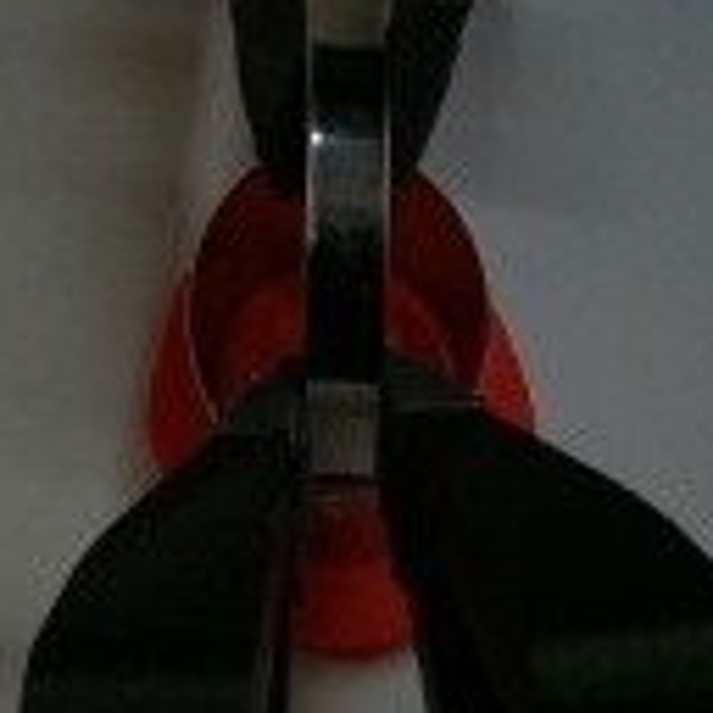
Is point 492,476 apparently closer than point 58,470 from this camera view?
Yes

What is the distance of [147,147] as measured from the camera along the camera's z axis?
0.227 metres

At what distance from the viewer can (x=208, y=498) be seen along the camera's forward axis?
95mm

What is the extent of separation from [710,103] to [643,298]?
0.055 metres

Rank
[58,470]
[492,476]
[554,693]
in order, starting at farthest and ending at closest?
[58,470] → [492,476] → [554,693]

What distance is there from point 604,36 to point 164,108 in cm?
12.6

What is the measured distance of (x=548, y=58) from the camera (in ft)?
0.809

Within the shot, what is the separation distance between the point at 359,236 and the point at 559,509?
2.02 inches

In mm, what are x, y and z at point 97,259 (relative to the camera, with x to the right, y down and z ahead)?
(-65, -18, 215)

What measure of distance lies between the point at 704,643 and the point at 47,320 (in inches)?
6.73

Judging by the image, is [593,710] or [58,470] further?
[58,470]

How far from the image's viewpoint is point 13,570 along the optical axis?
187 mm

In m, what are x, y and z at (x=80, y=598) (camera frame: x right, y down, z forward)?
(-0.025, 0.016, 0.078)

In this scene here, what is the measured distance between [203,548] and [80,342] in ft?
0.433

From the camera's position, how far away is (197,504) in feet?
0.310

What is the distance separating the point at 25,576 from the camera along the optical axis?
18.7 centimetres

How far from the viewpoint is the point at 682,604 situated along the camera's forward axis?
0.252 feet

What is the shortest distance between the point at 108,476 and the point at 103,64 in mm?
92

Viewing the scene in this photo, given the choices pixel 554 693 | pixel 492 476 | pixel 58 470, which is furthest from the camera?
pixel 58 470

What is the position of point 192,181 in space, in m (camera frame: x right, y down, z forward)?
(-0.043, -0.035, 0.225)

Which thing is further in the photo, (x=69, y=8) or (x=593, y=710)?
(x=69, y=8)

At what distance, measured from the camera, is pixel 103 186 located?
8.76 inches

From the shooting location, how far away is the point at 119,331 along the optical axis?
0.684 ft
